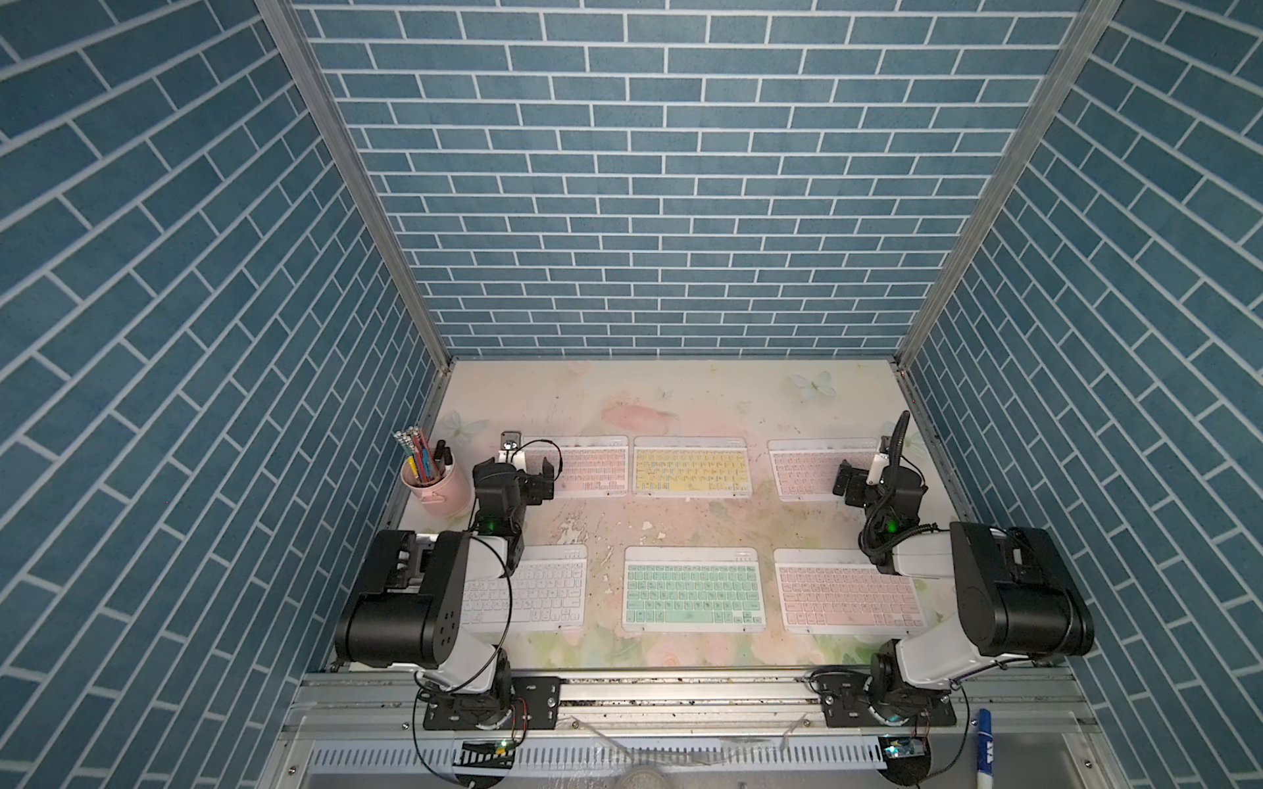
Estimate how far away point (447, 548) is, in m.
0.498
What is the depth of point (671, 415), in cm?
112.2
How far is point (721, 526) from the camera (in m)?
0.949
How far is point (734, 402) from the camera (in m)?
1.158
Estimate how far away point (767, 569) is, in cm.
89.5
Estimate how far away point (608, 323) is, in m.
1.201
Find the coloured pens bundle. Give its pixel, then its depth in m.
(427, 467), 0.883 m
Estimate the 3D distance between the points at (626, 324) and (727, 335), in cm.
25.6
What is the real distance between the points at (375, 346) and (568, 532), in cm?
54.0
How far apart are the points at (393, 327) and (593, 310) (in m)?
0.443
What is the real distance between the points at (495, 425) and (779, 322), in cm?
71.9
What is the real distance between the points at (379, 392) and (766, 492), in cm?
82.4
